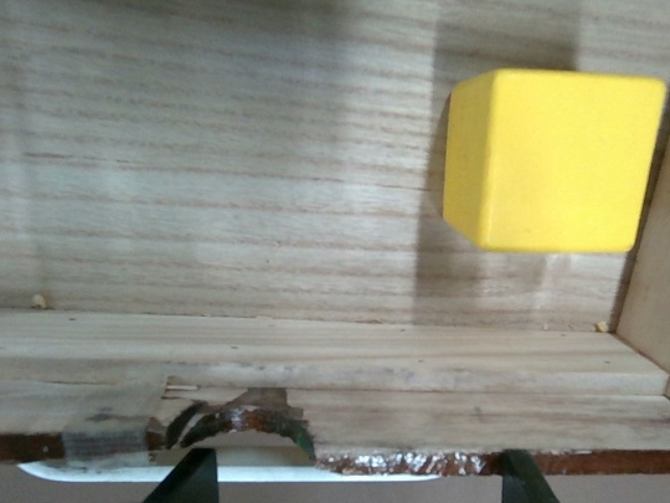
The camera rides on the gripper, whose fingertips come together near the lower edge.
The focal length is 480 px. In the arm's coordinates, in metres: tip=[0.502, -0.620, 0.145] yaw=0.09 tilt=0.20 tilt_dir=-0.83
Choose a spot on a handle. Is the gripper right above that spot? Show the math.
Handle: pixel (233, 473)
Spot straight below the gripper: (349, 426)
Error right in the image ≈ -0.038 m
Error up in the image ≈ 0.014 m (measured parallel to the ground, though from here the point appears below the landing spot)
Image right, in the arm's axes = (cos(yaw), sin(yaw)) = (cos(0.09), sin(0.09)) = (0.996, 0.090)
Image up, in the arm's axes = (-sin(yaw), cos(yaw)) = (-0.090, 0.996)
Move = error right × image right + error up × image up = -0.038 × (0.996, 0.090) + 0.014 × (-0.090, 0.996) = (-0.039, 0.011) m
Goal = tip + move = (0.502, -0.620) + (-0.039, 0.011) = (0.463, -0.609) m
Distance to move = √((-0.039)² + 0.011²) = 0.041 m
Lined up (within 0.02 m)? 0.041 ≥ 0.02, so no
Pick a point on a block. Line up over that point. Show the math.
Block: pixel (550, 160)
Spot straight below the gripper: (349, 426)
Error right in the image ≈ 0.057 m
Error up in the image ≈ 0.105 m
Image right, in the arm's axes = (cos(yaw), sin(yaw)) = (cos(0.09), sin(0.09)) = (0.996, 0.090)
Image up, in the arm's axes = (-sin(yaw), cos(yaw)) = (-0.090, 0.996)
Move = error right × image right + error up × image up = 0.057 × (0.996, 0.090) + 0.105 × (-0.090, 0.996) = (0.047, 0.110) m
Goal = tip + move = (0.502, -0.620) + (0.047, 0.110) = (0.549, -0.510) m
Distance to move = √(0.047² + 0.110²) = 0.120 m
Lined up before moving (within 0.02 m)? 0.120 ≥ 0.02, so no
